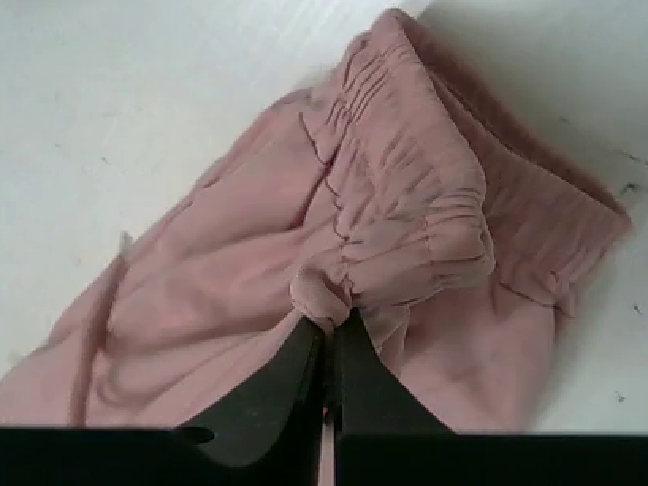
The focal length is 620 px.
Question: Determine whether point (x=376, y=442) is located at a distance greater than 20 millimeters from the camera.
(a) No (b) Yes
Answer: (b) Yes

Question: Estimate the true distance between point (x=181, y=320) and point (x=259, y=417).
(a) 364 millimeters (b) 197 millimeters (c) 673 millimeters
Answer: (b) 197 millimeters

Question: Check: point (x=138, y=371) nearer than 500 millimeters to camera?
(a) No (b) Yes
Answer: (b) Yes

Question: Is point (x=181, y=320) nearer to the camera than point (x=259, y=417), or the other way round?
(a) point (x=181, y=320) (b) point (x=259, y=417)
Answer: (b) point (x=259, y=417)

